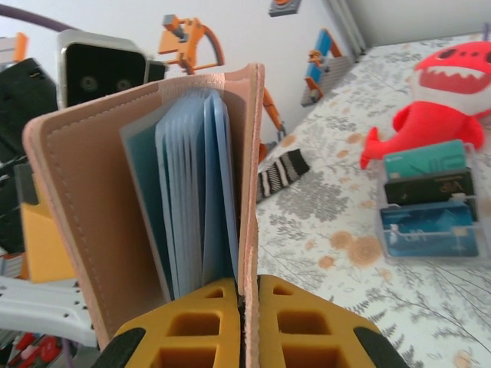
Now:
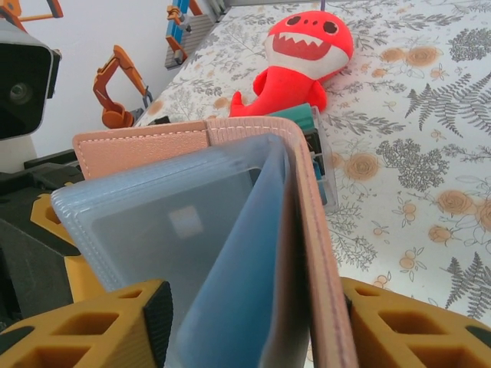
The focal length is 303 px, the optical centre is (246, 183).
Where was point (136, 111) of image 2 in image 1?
[270, 144]
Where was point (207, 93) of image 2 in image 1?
[341, 128]
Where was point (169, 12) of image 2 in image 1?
[311, 56]
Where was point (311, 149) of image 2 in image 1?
[460, 191]
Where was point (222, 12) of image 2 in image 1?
[362, 53]
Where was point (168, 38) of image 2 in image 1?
[307, 79]
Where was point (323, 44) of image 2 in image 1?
[484, 76]
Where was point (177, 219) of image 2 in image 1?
moved
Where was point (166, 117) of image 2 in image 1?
[298, 150]
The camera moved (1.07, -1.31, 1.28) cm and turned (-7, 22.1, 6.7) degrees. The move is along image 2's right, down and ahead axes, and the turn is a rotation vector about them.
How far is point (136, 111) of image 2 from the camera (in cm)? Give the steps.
Match in image 1: (270, 144)
Lens distortion: small
Without the rotation = (270, 144) rotated by (7, -22.1, -6.7) degrees = (142, 107)
Disparity in x = 142 - 136 = 6 px, too small to triangulate
Estimated depth ~ 74.5 cm
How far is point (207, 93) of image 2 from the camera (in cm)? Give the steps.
Match in image 1: (341, 128)
Lens distortion: small
Without the rotation = (341, 128) rotated by (7, -22.1, -6.7) degrees = (213, 87)
Disparity in x = 213 - 207 = 6 px, too small to triangulate
Estimated depth ~ 60.5 cm
